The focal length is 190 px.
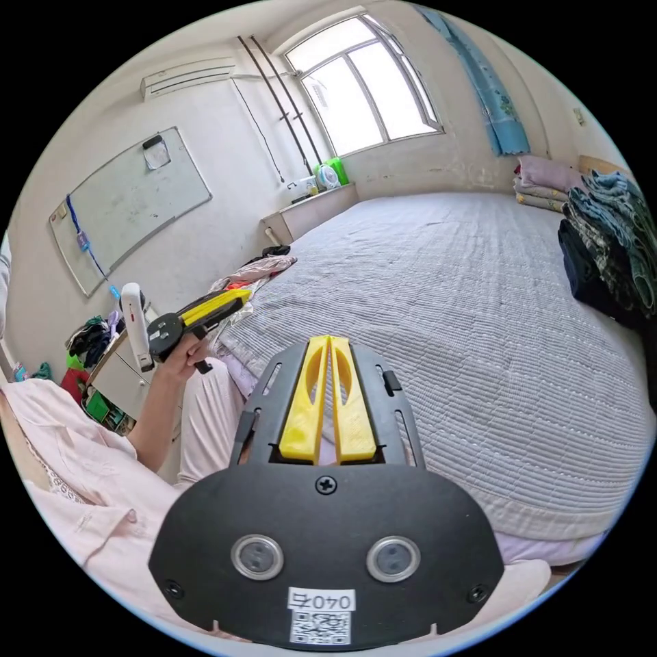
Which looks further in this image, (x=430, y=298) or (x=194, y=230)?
(x=194, y=230)

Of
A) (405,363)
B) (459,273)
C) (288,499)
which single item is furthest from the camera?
(459,273)

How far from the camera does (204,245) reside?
121.9 centimetres

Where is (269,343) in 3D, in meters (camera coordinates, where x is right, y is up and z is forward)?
(-0.146, -0.015, 0.441)

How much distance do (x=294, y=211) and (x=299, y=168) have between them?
2.319 ft

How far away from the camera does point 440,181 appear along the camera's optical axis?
123.3 centimetres

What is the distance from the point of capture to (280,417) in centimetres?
6.9

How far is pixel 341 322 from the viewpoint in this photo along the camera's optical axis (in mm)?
407

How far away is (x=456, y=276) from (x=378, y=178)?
75.45 inches

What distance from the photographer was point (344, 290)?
1.623ft

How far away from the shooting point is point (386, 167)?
4.723 feet

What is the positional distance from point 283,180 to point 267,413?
209.7cm

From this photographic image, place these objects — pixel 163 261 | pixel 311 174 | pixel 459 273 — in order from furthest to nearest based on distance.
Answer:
pixel 311 174
pixel 163 261
pixel 459 273

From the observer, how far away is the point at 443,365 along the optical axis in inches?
10.53

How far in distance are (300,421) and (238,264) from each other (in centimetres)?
170.3

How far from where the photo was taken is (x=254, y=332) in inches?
19.64

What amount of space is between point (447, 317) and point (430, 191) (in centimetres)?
181.9

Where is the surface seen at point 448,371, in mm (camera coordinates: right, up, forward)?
(178, -52, 258)

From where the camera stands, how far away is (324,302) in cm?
47.8

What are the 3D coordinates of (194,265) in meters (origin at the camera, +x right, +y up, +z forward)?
(-1.049, 0.548, 1.206)

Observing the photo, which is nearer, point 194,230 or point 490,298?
point 490,298

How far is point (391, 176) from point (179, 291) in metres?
2.179

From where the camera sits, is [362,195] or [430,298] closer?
[430,298]
